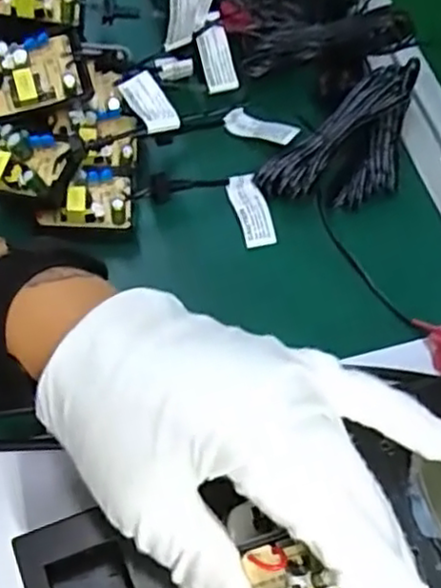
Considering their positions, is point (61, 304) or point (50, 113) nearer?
point (61, 304)

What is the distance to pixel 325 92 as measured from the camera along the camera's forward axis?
0.43m

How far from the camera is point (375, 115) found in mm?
405

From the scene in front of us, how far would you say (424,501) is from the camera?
0.27 metres

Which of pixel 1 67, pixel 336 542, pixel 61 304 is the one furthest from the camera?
pixel 1 67

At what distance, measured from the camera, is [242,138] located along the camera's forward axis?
0.42 metres

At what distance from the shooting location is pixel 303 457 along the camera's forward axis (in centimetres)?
19.5

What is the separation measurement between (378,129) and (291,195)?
0.06 metres

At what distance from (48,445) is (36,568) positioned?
7.5 centimetres

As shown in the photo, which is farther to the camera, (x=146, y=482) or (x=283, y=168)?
(x=283, y=168)

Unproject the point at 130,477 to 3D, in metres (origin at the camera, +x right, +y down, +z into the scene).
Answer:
(-0.028, 0.057, 0.206)

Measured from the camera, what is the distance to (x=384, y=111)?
406 millimetres

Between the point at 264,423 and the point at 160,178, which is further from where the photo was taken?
the point at 160,178

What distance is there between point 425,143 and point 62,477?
0.29 meters

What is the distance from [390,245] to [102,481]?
0.882 ft

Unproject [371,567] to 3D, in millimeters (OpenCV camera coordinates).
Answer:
(41, 76, 186)

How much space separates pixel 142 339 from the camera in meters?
0.22

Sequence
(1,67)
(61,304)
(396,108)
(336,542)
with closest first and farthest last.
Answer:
(336,542) → (61,304) → (1,67) → (396,108)

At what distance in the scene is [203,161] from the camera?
16.53 inches

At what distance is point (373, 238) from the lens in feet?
1.38

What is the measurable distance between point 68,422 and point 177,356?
46mm

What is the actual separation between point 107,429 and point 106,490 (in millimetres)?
20

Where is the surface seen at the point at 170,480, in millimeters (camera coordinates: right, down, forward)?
(-15, 56, 200)
